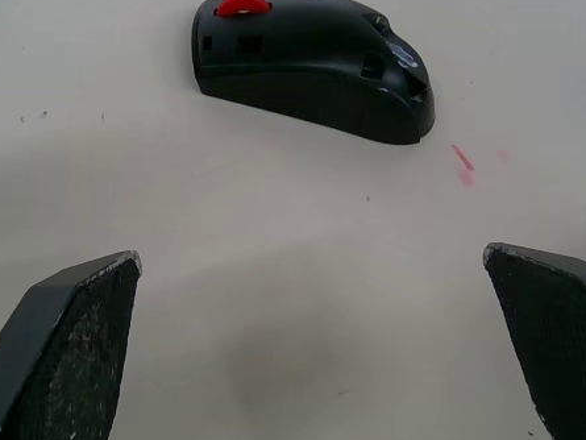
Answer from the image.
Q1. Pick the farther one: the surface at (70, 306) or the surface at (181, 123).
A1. surface at (181, 123)

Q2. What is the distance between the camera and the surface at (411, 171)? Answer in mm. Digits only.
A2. 199

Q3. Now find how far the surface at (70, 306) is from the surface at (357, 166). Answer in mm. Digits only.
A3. 138

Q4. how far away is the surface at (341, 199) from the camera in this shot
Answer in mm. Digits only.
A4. 179

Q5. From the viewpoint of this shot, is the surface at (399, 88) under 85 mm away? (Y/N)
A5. N

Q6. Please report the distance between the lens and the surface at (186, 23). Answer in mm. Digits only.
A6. 215

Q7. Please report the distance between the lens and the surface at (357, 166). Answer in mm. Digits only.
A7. 192

